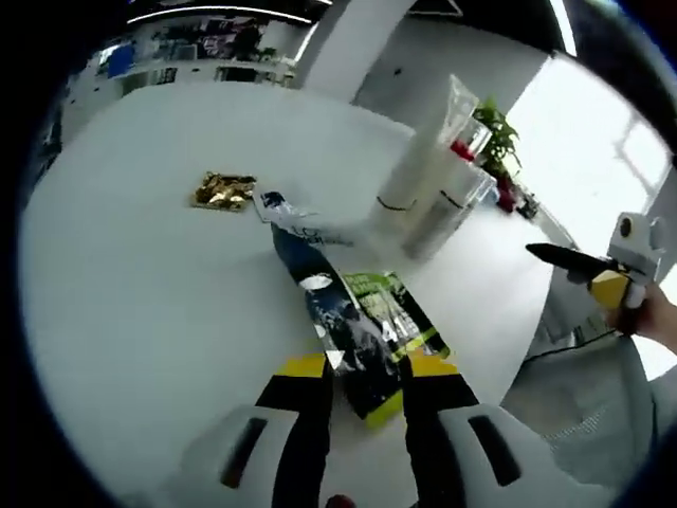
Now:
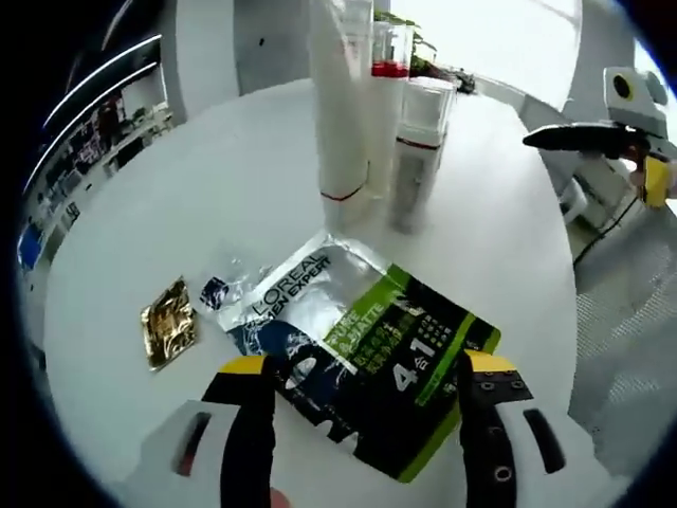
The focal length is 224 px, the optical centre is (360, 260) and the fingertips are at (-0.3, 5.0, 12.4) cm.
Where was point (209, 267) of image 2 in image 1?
[278, 185]
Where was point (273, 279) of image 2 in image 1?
[315, 224]
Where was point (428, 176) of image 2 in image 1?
[445, 224]
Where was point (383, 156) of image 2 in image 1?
[426, 200]
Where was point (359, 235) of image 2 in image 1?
[381, 240]
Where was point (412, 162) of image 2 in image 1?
[440, 209]
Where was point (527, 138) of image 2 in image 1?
[530, 245]
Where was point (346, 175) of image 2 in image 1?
[399, 195]
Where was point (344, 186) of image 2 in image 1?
[394, 201]
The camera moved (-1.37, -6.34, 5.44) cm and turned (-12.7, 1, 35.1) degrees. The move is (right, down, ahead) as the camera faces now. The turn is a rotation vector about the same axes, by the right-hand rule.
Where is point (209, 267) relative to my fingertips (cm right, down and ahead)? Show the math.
Match in image 1: (278, 185)
Lens distortion: noticeable, but triangulation still works here
With the camera's turn undone = (278, 185) rotated by (12.7, -1, -35.1) degrees = (221, 197)
Parallax in y = 197 - 267 = -70 px
Pixels from centre = 197 - 260 = -63 px
Depth = (focal length · move down - pixels from centre · move ahead) / parallax = (224 · (-6.34) - (-63) · 5.44) / (-70) = (-1420.16 - (-342.72)) / (-70) = -1077.44 / (-70) = 15.4 cm
Right of the camera ≈ -12.4 cm
Down from the camera ≈ 0.6 cm
From the fingertips = (right, down, depth) - fingertips = (-12.4, 0.6, 15.4) - (-0.3, 5.0, 12.4) = (-12.1, -4.4, 3.0) cm
Between the fingers? no
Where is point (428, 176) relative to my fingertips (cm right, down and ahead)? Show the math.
Match in image 1: (445, 224)
Lens distortion: small
With the camera's turn undone = (445, 224) rotated by (12.7, -1, -35.1) degrees = (393, 128)
Parallax in y = 128 - 176 = -48 px
Pixels from centre = 128 - 260 = -132 px
Depth = (focal length · move down - pixels from centre · move ahead) / parallax = (224 · (-6.34) - (-132) · 5.44) / (-48) = (-1420.16 - (-718.08)) / (-48) = -702.08 / (-48) = 14.6 cm
Right of the camera ≈ 4.8 cm
Down from the camera ≈ -6.0 cm
From the fingertips = (right, down, depth) - fingertips = (4.8, -6.0, 14.6) - (-0.3, 5.0, 12.4) = (5.1, -11.0, 2.2) cm
Between the fingers? no
